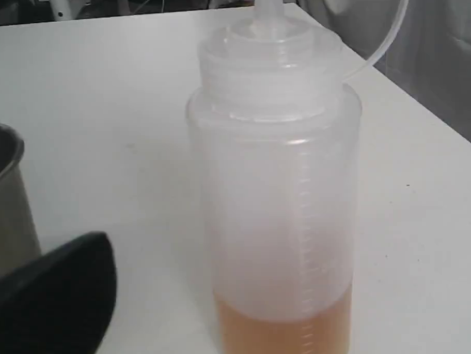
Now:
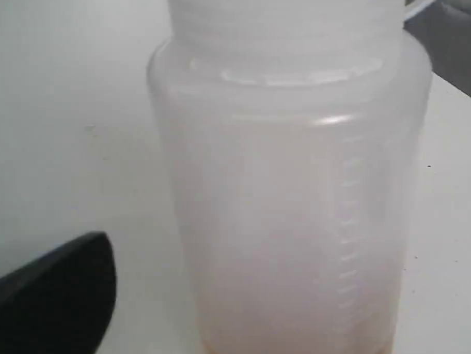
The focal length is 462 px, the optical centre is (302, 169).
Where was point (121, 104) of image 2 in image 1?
[158, 131]
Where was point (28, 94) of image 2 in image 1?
[82, 122]
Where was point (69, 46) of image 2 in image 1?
[115, 81]
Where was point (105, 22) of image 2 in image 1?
[145, 59]
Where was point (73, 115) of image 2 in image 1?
[119, 140]
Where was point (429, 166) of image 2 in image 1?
[414, 189]
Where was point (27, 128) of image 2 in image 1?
[82, 150]
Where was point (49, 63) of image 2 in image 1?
[98, 96]
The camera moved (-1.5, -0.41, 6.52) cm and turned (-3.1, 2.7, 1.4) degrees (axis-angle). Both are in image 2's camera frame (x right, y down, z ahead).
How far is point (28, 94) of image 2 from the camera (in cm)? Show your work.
Same point in image 1: (82, 122)
Lens distortion: small
Corrected for the turn = (82, 122) rotated by (3.1, -2.7, -1.4) degrees = (52, 101)
Disparity in x = 52 - 28 = 24 px
Pixels from centre = 52 - 302 = -250 px
Depth = (focal length * move right - pixels from centre * move ahead) / disparity = (462 * (-1.5) - (-250) * 6.52) / 24 = (-693 - (-1630)) / 24 = 937 / 24 = 39.0 cm
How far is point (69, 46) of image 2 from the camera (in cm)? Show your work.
Same point in image 1: (115, 81)
Lens distortion: small
Corrected for the turn = (115, 81) rotated by (3.1, -2.7, -1.4) degrees = (84, 58)
Disparity in x = 84 - 69 = 15 px
Pixels from centre = 84 - 302 = -218 px
Depth = (focal length * move right - pixels from centre * move ahead) / disparity = (462 * (-1.5) - (-218) * 6.52) / 15 = (-693 - (-1421.36)) / 15 = 728.36 / 15 = 48.6 cm
